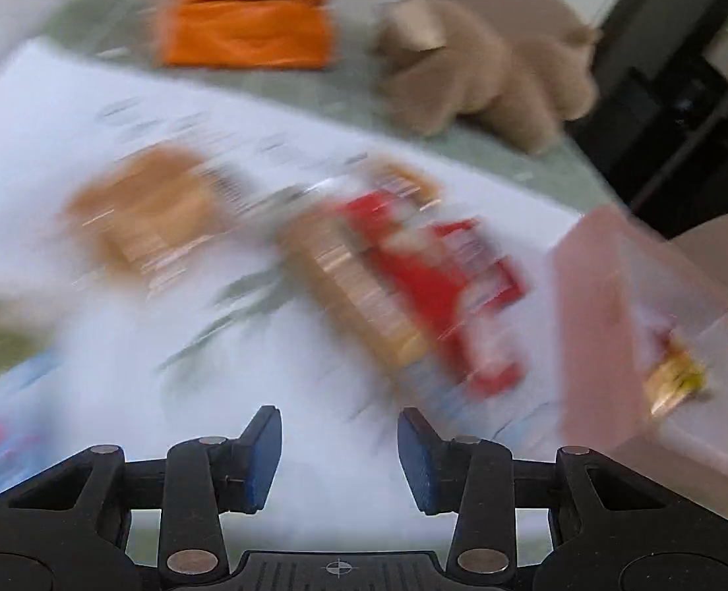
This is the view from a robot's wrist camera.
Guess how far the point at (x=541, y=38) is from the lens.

430 millimetres

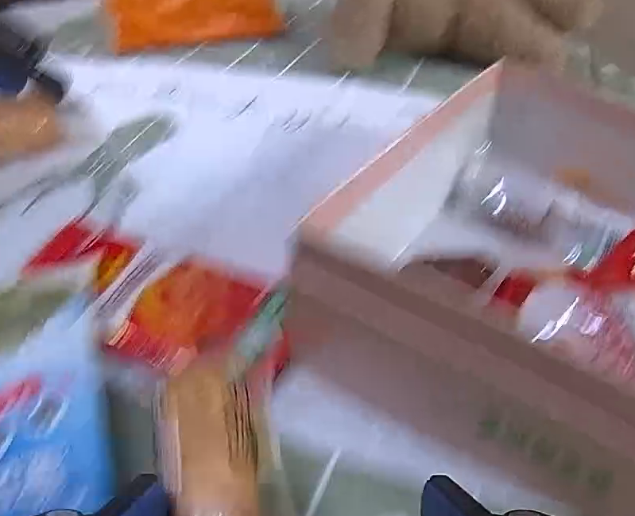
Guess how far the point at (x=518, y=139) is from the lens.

322 millimetres

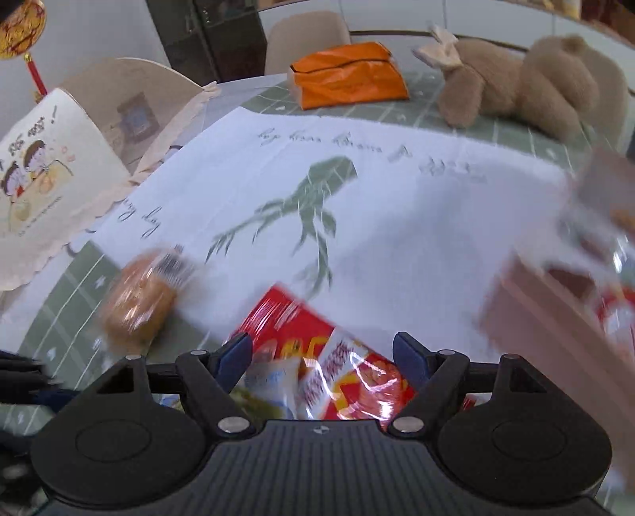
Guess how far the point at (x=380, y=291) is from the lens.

185 millimetres

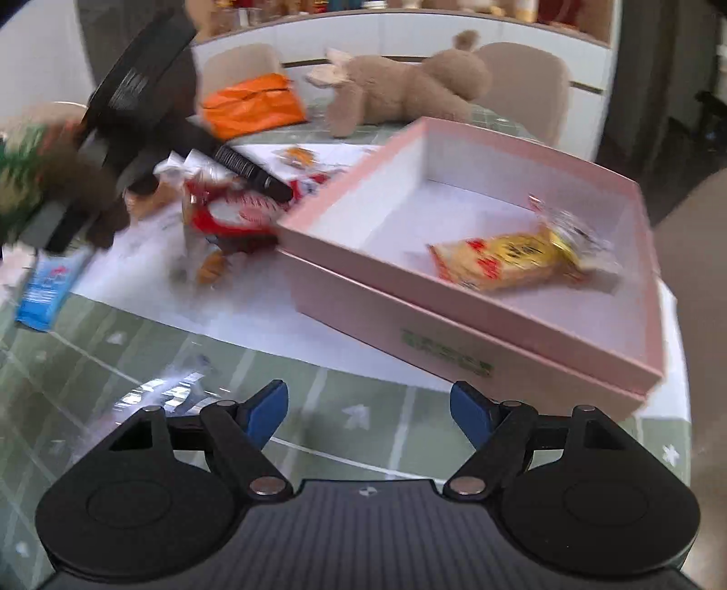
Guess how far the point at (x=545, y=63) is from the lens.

560 millimetres

